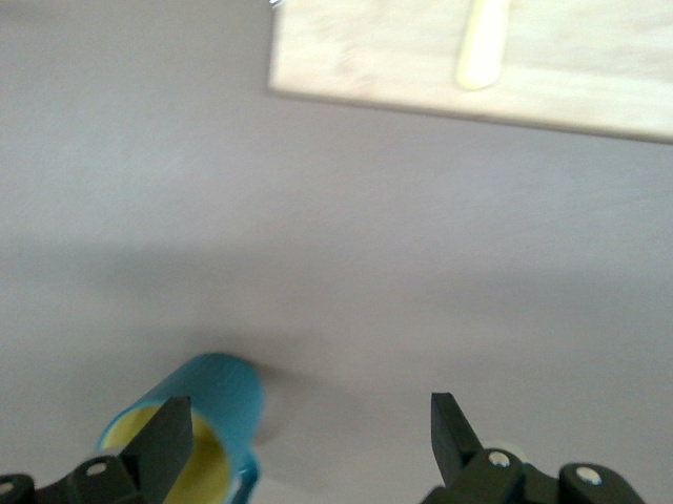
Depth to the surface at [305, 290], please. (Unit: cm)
~31.6 cm.
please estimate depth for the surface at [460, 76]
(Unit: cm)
~28.8 cm.
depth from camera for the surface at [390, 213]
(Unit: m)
~0.310 m.
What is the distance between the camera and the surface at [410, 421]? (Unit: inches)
~12.7 in.
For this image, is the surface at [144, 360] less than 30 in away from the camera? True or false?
True.
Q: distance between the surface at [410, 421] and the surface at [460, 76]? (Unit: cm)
~26.4 cm.
